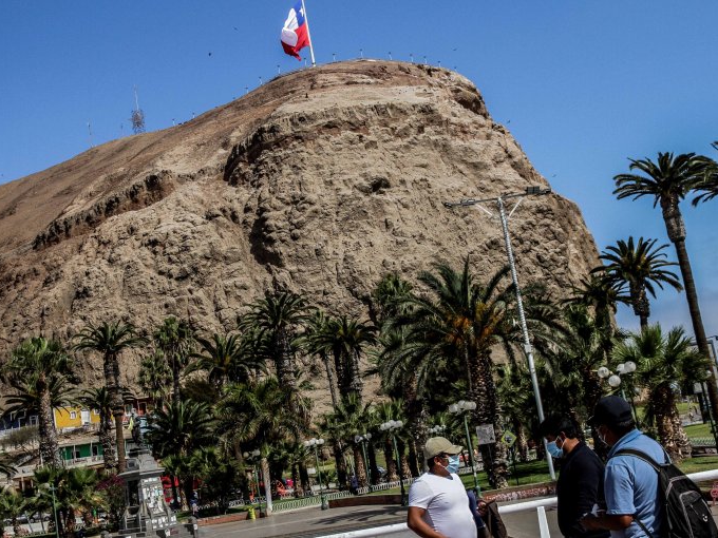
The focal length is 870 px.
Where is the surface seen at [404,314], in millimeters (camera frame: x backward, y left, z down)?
(-34781, -1815, 1826)

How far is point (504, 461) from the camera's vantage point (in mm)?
32255

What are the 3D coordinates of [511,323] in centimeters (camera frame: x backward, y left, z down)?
(-3479, -601, 215)

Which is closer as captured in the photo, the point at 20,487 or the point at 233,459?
the point at 233,459

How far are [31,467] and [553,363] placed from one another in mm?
50288

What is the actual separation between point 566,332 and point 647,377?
4.75 meters

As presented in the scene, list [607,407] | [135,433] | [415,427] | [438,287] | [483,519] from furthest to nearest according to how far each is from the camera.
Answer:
[135,433] > [415,427] > [438,287] > [483,519] > [607,407]

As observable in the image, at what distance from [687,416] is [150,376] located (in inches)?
1731

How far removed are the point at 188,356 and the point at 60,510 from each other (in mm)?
22660

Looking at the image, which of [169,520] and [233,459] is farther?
[233,459]

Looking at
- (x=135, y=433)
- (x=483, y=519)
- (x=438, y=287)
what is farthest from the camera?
(x=135, y=433)

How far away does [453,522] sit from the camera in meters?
6.17

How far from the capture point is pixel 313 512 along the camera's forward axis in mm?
41629

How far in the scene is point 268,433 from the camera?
1872 inches

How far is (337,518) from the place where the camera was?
33.9 metres

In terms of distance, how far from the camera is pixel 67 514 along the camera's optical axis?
43876 mm

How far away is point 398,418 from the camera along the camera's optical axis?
46086 millimetres

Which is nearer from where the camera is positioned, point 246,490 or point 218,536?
point 218,536

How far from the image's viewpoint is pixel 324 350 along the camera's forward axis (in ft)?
187

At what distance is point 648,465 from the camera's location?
16.3ft

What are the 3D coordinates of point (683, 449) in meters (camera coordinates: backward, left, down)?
(-31.88, -11.62, 6.49)

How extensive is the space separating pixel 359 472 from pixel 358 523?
17886 millimetres

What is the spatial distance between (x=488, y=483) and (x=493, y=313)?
8.34m
